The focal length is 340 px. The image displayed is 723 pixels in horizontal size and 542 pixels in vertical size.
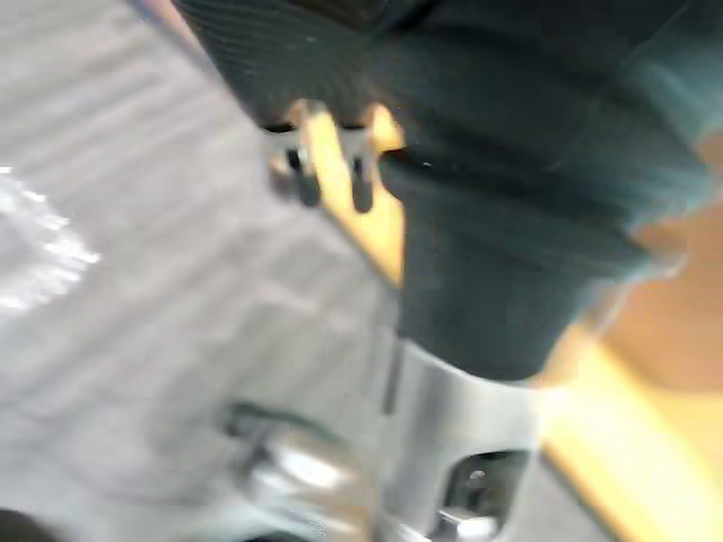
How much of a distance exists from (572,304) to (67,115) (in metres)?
0.92

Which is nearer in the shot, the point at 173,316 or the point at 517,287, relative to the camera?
the point at 517,287

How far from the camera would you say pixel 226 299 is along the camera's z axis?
617 millimetres

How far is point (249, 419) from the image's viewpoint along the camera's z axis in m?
0.57

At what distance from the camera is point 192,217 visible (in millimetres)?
652

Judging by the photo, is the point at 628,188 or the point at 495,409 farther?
the point at 495,409

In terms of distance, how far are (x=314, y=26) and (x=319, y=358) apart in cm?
59.4

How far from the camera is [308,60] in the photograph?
0.08 metres

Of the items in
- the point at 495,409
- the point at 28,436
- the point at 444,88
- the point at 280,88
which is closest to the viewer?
the point at 444,88

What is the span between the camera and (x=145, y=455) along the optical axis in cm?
52.0

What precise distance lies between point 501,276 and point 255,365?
0.56 meters

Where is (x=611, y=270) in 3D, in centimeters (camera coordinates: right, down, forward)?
(5.3, -0.3, 7.6)

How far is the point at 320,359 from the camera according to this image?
62.1cm

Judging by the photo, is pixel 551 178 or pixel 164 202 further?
pixel 164 202

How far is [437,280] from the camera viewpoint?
0.383 feet

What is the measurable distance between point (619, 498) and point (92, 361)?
807 millimetres

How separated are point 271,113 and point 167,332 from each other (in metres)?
0.59

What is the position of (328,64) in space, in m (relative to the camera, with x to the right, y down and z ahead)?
(-0.010, -0.048, 0.076)

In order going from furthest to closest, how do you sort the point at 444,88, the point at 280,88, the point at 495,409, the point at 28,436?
the point at 28,436, the point at 495,409, the point at 280,88, the point at 444,88

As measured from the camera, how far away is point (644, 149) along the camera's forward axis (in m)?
0.06

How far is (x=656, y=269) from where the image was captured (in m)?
0.08

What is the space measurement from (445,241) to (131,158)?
776 millimetres

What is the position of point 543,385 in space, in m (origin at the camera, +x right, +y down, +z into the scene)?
(0.063, 0.038, 0.126)
